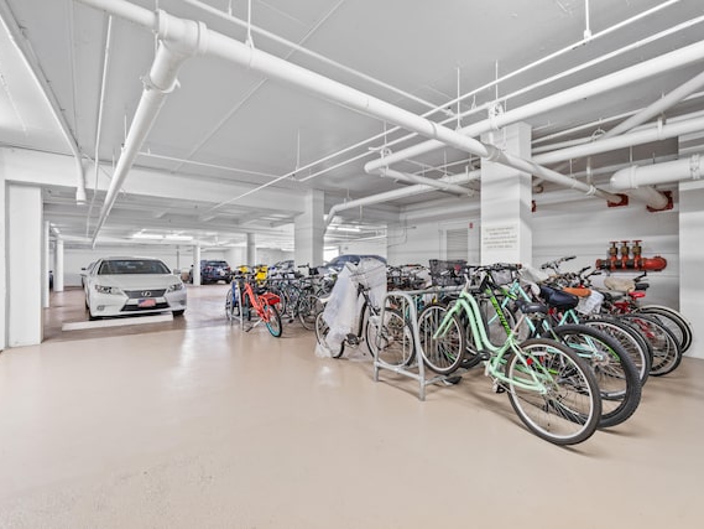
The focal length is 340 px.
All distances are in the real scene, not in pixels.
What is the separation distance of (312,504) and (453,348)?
1.91m

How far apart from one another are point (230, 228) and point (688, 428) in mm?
12216

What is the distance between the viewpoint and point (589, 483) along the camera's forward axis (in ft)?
5.10

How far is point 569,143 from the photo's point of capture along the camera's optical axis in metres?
4.19

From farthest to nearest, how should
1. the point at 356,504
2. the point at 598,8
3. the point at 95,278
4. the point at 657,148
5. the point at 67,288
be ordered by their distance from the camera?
the point at 67,288, the point at 95,278, the point at 657,148, the point at 598,8, the point at 356,504

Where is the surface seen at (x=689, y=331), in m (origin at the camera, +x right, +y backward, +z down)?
(3.47, -3.27, 0.69)

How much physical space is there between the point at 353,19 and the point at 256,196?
520 cm

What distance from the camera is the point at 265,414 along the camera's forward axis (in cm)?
239

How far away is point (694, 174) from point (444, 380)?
10.4 ft

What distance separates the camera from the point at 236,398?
269 cm

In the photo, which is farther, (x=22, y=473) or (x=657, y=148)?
(x=657, y=148)

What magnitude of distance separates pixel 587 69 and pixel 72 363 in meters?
5.81

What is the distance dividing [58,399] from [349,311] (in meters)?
2.44

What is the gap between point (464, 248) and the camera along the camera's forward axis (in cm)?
807

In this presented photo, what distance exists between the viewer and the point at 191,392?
284 cm

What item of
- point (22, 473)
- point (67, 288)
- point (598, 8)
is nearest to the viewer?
point (22, 473)

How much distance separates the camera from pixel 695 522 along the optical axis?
130 centimetres

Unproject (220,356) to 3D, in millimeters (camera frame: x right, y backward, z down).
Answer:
(-1499, -3963, 1056)

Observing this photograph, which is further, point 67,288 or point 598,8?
point 67,288

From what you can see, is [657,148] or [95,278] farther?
[95,278]

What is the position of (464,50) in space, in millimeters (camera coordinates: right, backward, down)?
(892, -2603, -1683)

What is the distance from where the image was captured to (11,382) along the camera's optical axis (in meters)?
3.16

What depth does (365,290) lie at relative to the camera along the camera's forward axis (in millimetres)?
3542
